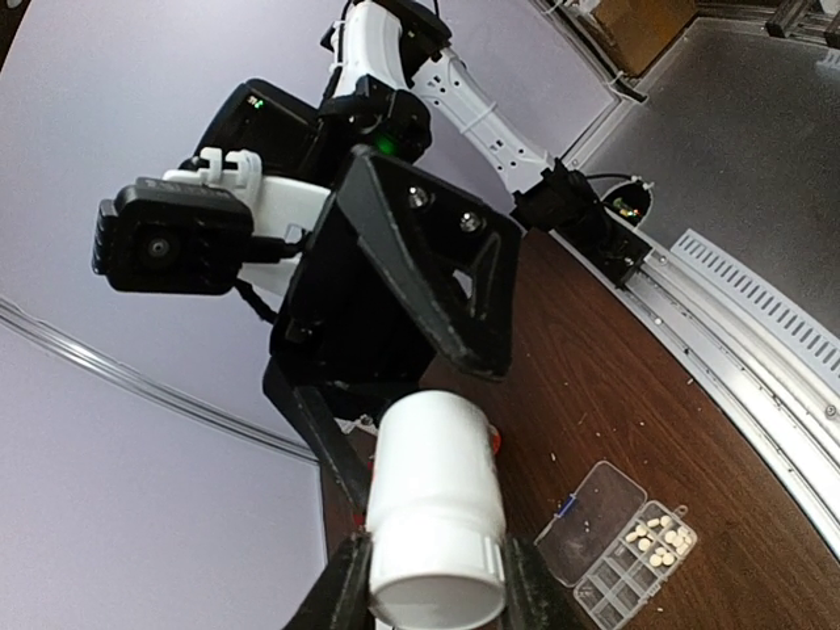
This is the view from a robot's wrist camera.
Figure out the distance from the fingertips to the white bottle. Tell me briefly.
Approximately 1.9cm.
